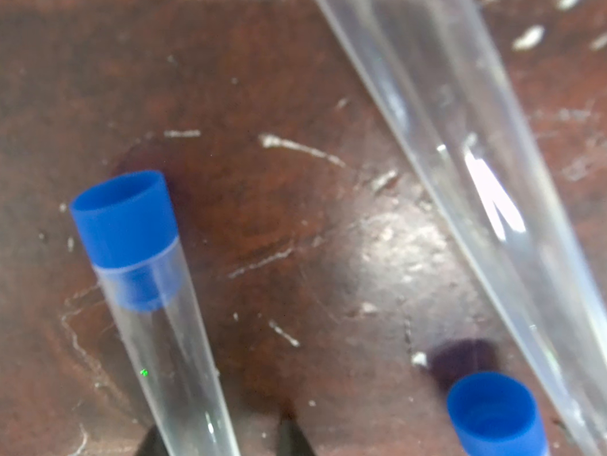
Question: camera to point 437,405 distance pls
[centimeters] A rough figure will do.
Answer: 10 cm

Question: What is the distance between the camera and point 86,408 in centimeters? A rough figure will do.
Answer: 9 cm

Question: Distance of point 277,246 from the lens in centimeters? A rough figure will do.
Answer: 7 cm

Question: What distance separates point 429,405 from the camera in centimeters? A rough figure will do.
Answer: 10 cm

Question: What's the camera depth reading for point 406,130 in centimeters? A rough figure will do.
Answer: 7 cm

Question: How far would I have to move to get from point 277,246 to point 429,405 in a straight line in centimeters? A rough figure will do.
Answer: 5 cm

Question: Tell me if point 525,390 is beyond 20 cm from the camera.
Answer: no

